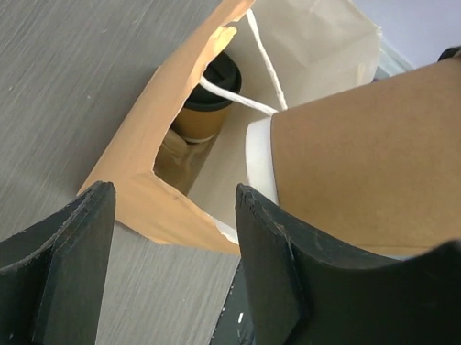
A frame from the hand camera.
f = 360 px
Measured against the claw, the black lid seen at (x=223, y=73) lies right.
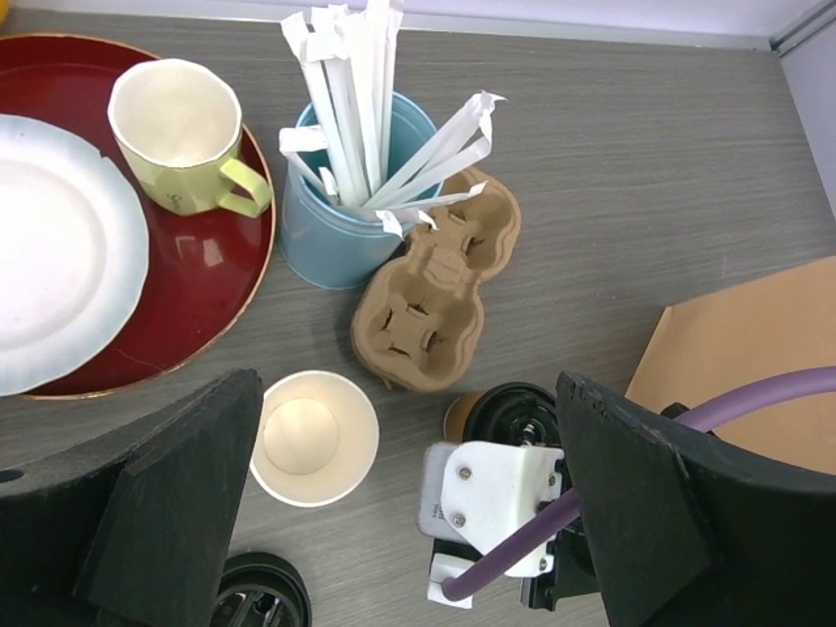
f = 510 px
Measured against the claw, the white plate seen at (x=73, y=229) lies left.
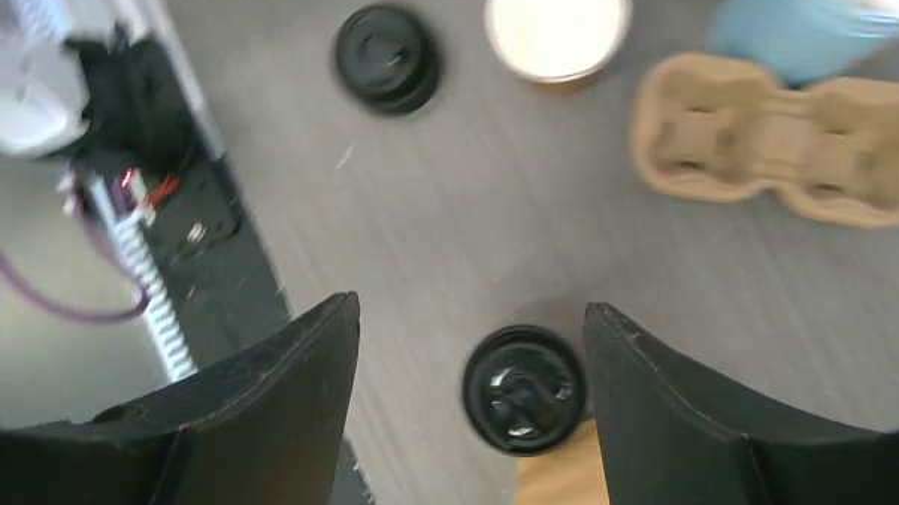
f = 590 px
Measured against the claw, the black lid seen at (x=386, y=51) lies left.
